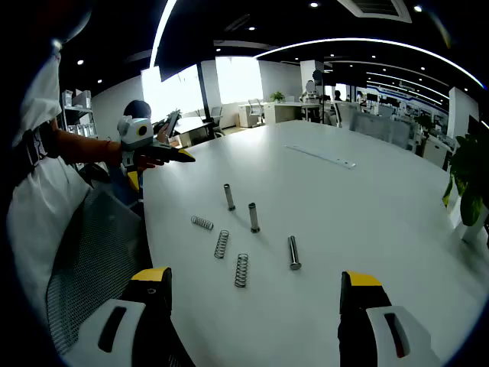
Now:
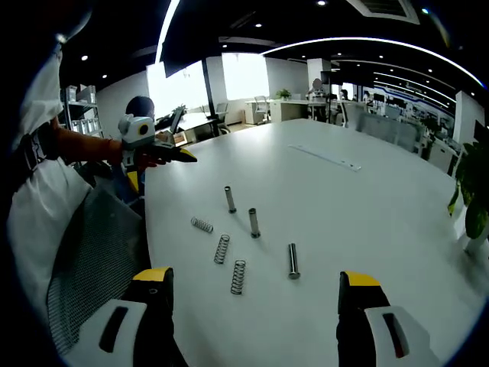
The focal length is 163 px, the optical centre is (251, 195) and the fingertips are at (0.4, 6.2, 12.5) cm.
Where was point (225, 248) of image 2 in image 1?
[225, 243]
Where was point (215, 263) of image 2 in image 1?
[216, 258]
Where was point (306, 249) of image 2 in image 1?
[305, 242]
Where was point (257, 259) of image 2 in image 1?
[258, 253]
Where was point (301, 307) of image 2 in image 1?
[304, 298]
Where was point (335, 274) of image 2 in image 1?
[336, 270]
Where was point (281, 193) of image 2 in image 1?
[279, 191]
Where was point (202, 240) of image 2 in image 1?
[202, 237]
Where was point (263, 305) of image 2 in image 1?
[266, 297]
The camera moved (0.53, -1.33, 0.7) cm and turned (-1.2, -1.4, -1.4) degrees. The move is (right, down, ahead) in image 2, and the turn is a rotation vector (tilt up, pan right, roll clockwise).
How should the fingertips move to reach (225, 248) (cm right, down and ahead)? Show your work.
Same point in image 1: (225, 243)
Lens distortion: small
Without the rotation = (225, 243) rotated by (1.2, 1.4, 1.4) degrees = (228, 239)
Disparity in y = 239 − 248 = -9 px, too small to triangulate
Depth ≈ 26.0 cm
Right of the camera ≈ -4.3 cm
Down from the camera ≈ 8.8 cm
From the fingertips = (right, down, depth) − fingertips = (-4.3, 8.8, 26.0) − (0.4, 6.2, 12.5) = (-4.7, 2.6, 13.5) cm
If I closed now, would that point be between the fingertips? no
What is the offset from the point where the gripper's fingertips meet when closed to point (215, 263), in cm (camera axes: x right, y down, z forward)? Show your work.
Same point in image 1: (216, 258)
Lens distortion: too large to triangulate
Depth ≈ 23.6 cm
Right of the camera ≈ -5.6 cm
Down from the camera ≈ 10.7 cm
From the fingertips = (right, down, depth) − fingertips = (-5.6, 10.7, 23.6) − (0.4, 6.2, 12.5) = (-6.0, 4.5, 11.1) cm
If I closed now, would that point be between the fingertips? no
